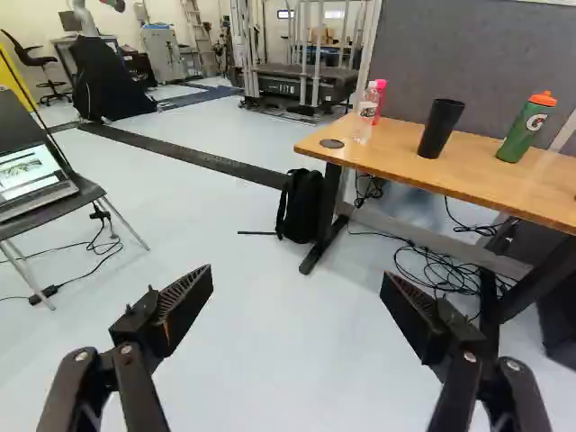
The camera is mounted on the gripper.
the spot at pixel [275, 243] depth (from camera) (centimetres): 134
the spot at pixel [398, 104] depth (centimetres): 105
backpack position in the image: [299, 206]
